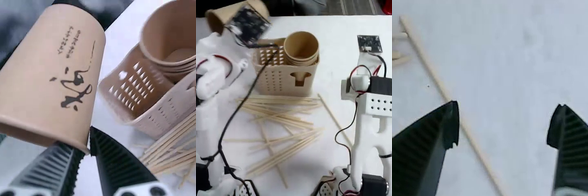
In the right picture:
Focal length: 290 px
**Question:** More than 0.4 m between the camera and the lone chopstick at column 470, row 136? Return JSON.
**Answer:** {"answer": false}

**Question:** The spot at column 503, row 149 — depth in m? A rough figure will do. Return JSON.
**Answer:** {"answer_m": 0.26}

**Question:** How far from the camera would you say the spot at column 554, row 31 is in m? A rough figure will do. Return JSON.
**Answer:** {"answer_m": 0.25}

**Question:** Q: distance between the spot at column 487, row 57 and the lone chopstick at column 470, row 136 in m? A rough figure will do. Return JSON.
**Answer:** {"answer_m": 0.07}

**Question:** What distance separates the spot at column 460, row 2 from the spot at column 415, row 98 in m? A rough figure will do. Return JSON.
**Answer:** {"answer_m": 0.09}

